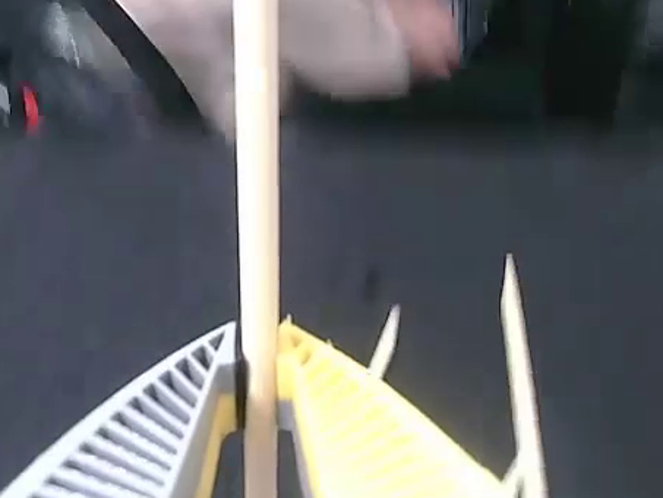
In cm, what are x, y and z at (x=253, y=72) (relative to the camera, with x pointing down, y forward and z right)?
(-2.8, 10.4, -1.2)

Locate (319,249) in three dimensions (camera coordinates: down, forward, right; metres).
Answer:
(0.000, 0.408, -0.007)

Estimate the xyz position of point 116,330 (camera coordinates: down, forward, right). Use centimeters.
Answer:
(4.7, 37.6, -12.3)

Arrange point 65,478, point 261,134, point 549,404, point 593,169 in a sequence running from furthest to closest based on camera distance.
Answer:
point 593,169 → point 549,404 → point 261,134 → point 65,478

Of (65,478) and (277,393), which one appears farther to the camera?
(277,393)

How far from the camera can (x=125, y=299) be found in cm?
39.3

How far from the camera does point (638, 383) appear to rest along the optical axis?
328mm

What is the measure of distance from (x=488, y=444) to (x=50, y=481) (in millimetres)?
256

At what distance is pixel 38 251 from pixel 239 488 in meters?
0.23

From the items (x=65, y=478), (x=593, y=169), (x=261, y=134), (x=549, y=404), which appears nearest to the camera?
(x=65, y=478)

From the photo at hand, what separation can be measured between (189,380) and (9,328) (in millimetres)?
317

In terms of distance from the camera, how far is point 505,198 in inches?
16.91

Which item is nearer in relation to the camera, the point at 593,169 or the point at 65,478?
the point at 65,478

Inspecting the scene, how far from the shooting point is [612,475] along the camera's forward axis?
0.975 feet

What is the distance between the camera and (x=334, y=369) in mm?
112

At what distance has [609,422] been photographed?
12.37 inches

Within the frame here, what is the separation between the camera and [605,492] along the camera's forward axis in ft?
0.96

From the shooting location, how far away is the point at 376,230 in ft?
1.37

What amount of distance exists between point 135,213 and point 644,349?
317 mm

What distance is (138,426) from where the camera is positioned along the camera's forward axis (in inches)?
3.73

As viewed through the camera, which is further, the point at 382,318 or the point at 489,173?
the point at 489,173

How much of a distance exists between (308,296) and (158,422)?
28.3cm

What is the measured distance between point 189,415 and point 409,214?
0.34 meters
